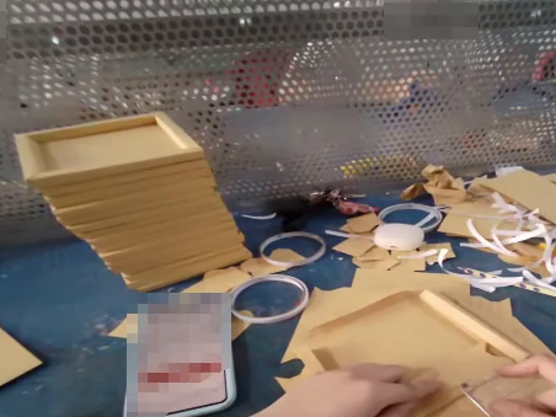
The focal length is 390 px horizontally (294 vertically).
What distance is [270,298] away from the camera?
42.1cm

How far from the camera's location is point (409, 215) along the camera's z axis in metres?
0.548

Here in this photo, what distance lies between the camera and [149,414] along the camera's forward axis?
293 millimetres

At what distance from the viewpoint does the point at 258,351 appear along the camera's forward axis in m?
0.346

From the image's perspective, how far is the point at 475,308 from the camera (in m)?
0.344

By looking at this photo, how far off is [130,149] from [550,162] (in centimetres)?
65.6

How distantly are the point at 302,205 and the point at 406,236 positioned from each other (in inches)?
7.32

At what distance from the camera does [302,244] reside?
20.12 inches

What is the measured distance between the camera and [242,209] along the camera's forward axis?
2.051 ft

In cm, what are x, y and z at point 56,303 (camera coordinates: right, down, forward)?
(-24.9, 14.5, 48.8)

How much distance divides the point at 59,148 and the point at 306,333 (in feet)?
1.059

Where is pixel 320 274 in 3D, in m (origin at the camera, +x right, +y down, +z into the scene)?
(0.046, 0.096, 0.445)

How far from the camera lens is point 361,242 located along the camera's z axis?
495mm

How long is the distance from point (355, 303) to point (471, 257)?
0.170 metres

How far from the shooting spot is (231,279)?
46.2 cm

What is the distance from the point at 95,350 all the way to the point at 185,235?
0.569 ft

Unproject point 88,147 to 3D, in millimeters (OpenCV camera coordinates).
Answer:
(-168, -64, 454)
